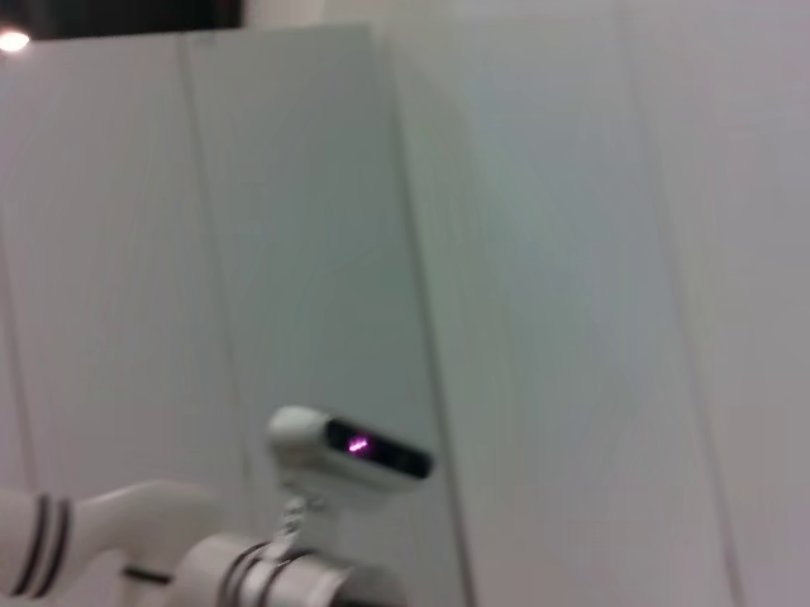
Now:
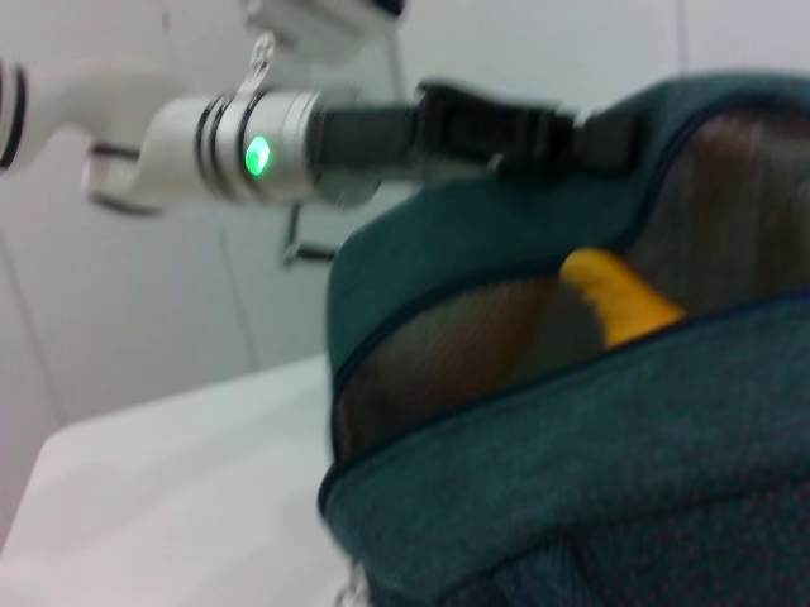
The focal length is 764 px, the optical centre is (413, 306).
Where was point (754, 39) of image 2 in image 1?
[763, 503]
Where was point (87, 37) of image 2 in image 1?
[139, 397]
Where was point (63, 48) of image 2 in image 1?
[115, 406]
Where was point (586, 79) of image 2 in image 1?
[603, 494]
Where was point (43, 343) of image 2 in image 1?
out of view
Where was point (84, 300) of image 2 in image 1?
out of view
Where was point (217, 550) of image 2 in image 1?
out of view
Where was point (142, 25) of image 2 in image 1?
[192, 388]
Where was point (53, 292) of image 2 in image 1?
out of view
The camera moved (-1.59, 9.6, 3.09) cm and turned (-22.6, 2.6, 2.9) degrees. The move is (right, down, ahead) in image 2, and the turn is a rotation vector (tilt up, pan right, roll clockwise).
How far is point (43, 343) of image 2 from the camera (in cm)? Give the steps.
Same point in image 1: out of view, so can't triangulate
Depth ≈ 142.3 cm
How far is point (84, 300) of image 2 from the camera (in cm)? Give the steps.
Same point in image 1: out of view, so can't triangulate
Depth ≈ 140.8 cm
